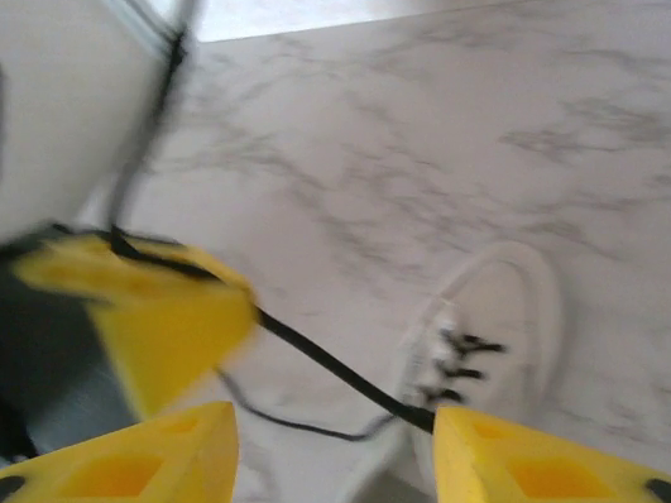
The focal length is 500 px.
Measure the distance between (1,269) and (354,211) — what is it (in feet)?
1.087

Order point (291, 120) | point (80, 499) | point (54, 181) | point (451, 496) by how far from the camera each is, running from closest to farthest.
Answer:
point (80, 499), point (451, 496), point (291, 120), point (54, 181)

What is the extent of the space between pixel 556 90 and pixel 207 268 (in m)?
0.364

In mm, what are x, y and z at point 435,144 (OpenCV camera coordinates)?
(88, -95, 438)

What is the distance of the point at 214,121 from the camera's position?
640 mm

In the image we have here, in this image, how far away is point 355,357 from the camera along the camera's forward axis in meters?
0.372

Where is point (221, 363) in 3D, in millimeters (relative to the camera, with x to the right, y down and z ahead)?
(-30, 30, 133)

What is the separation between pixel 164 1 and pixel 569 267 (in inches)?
27.28

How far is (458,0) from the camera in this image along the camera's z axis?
0.508m

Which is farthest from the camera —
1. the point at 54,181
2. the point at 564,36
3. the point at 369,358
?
the point at 54,181

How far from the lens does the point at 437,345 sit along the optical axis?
28.9 centimetres

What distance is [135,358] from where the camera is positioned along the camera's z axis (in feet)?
0.394

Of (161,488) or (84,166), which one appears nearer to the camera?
(161,488)

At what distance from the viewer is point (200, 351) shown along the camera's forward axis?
0.129 m

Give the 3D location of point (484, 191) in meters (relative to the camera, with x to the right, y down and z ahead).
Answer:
(0.117, -0.047, 0.390)

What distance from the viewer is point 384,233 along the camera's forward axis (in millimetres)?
417

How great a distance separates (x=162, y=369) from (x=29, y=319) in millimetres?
34

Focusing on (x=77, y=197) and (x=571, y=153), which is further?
(x=77, y=197)

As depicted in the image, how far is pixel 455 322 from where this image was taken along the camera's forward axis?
0.954ft

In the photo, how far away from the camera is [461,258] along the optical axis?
0.370 m

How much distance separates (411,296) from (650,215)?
0.167 meters

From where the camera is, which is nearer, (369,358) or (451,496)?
(451,496)

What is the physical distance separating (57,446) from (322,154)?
1.339ft
